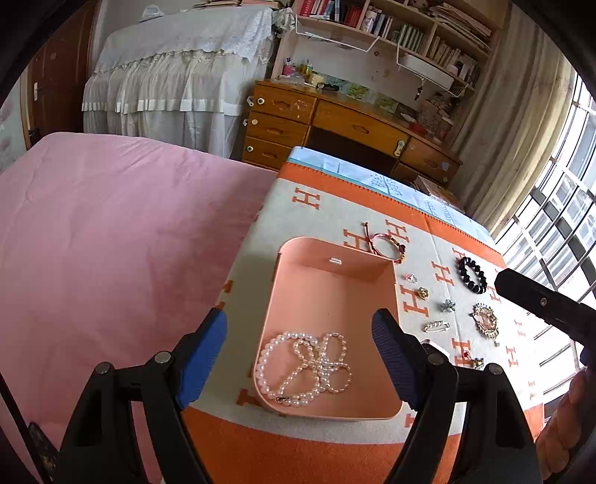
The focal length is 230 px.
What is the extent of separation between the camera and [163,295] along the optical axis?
33.6cm

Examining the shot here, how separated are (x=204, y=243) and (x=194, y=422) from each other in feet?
1.131

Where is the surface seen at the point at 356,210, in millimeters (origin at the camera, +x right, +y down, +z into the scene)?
(106, -75, 395)

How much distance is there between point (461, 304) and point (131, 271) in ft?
1.920

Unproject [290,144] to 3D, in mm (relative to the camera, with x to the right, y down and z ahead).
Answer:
(-33, -582, 1144)

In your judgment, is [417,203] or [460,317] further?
[417,203]

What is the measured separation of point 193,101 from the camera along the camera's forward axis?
93.9 cm

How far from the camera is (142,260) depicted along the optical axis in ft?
1.198

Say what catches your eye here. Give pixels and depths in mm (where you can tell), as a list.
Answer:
- orange-and-cream blanket (334,208): 380 mm
- window (566,208)
- pink bedspread (112,231): 383 mm
- peach tray (334,293): 261 mm
- wooden desk (334,123): 1008 mm
- pearl necklace (309,369)

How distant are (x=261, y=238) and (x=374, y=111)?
1162mm

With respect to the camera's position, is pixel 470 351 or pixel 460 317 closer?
pixel 470 351

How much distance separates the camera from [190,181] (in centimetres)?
54.2

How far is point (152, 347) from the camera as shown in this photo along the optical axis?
0.274m

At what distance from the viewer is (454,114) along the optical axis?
102.0 centimetres

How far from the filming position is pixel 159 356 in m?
0.069

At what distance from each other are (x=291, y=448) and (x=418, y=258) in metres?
0.335

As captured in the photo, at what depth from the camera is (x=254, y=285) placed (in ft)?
0.814

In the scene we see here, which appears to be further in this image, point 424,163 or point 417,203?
point 424,163
